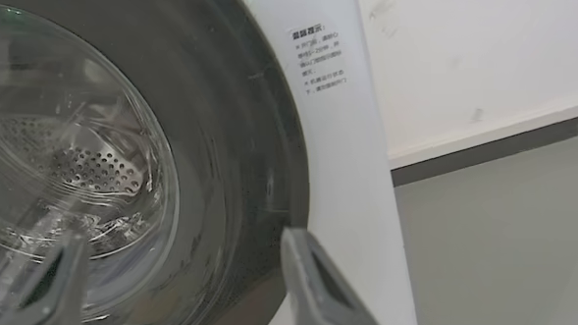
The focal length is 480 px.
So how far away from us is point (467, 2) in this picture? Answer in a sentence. Point (467, 2) is at a depth of 97.1 cm.
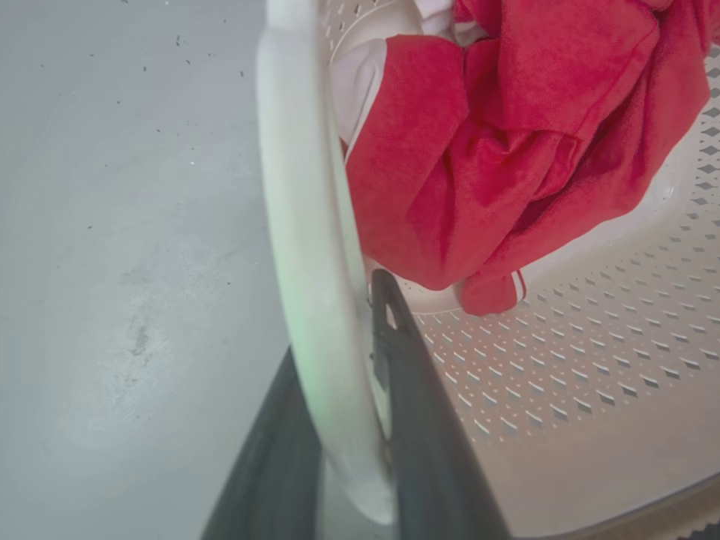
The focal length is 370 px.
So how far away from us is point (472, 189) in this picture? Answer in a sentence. Point (472, 189) is at a depth of 18.5 cm.
